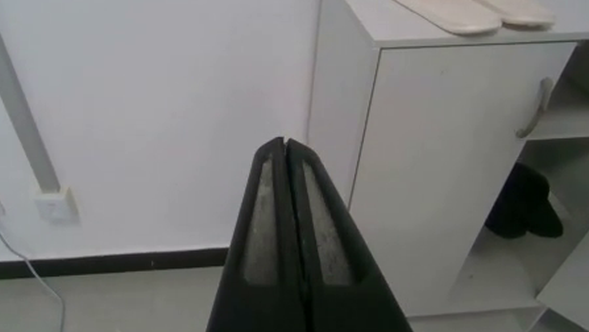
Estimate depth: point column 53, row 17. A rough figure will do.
24 inches
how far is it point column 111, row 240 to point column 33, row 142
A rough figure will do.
11 inches
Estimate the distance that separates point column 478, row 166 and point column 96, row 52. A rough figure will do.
23 inches
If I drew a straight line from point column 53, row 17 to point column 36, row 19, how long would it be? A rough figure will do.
1 inch
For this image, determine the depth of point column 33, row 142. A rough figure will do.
29 inches
